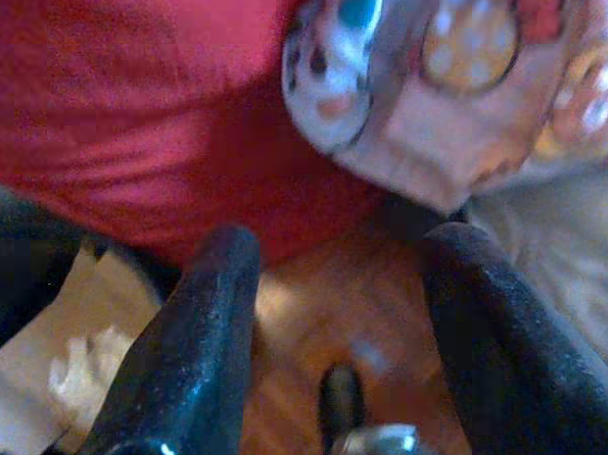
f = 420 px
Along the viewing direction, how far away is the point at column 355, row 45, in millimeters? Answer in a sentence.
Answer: The distance between the lens and the point at column 355, row 45 is 275mm.
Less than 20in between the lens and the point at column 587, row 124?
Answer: Yes.
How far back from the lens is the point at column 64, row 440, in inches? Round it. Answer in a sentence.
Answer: The depth of the point at column 64, row 440 is 20in.
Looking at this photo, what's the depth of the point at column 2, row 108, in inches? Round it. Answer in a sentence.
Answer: The distance between the lens and the point at column 2, row 108 is 8in.
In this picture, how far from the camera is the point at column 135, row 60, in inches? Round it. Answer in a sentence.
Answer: The z-distance from the camera to the point at column 135, row 60 is 8in.
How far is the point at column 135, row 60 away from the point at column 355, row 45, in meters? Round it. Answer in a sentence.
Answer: From the point at column 135, row 60 to the point at column 355, row 45 it is 0.14m.
